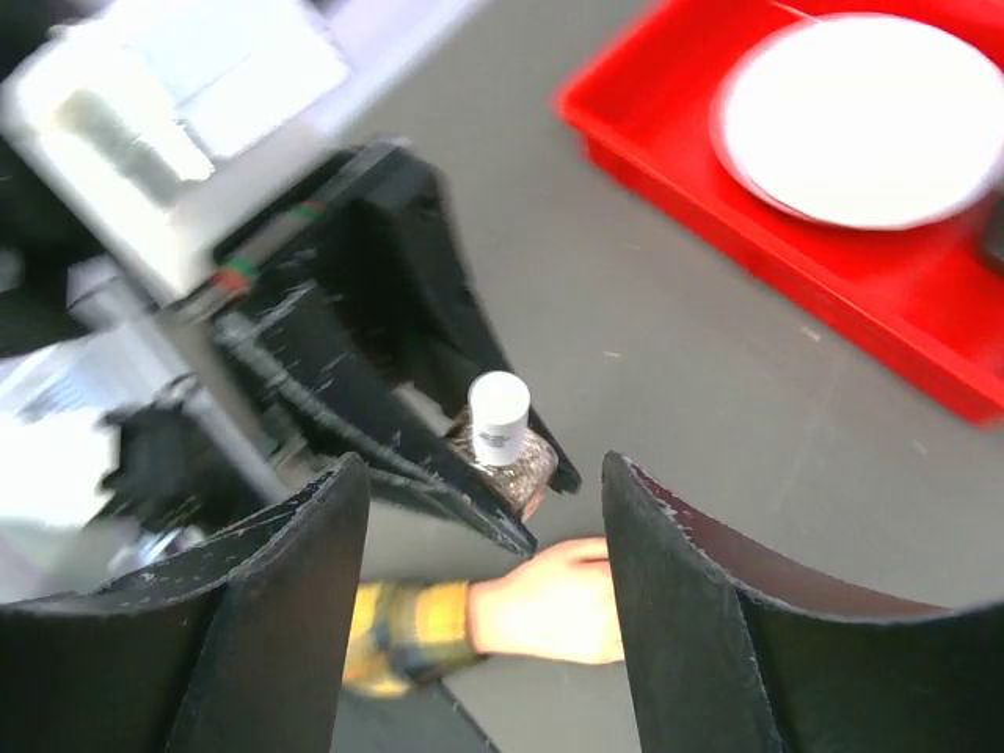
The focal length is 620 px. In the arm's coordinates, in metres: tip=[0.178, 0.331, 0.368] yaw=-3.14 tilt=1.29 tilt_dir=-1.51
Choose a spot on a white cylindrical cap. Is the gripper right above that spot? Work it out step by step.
White cylindrical cap: pixel (499, 396)
Going straight down, the gripper lands at: (521, 508)
Error right in the image ~ 0.001 m
Error up in the image ~ 0.020 m
Image right, in the arm's axes = (cos(yaw), sin(yaw)) = (cos(-3.14), sin(-3.14)) = (-1.000, -0.002)
Image up, in the arm's axes = (-sin(yaw), cos(yaw)) = (0.002, -1.000)
Move = error right * image right + error up * image up = 0.001 * (-1.000, -0.002) + 0.020 * (0.002, -1.000) = (-0.001, -0.020) m
Target = tip + move = (0.178, 0.331) + (-0.001, -0.020) = (0.177, 0.311) m
Length of the move = sqrt((-0.001)**2 + (-0.020)**2) = 0.02002 m
Lined up (within 0.02 m)? 0.02002 >= 0.02, so no
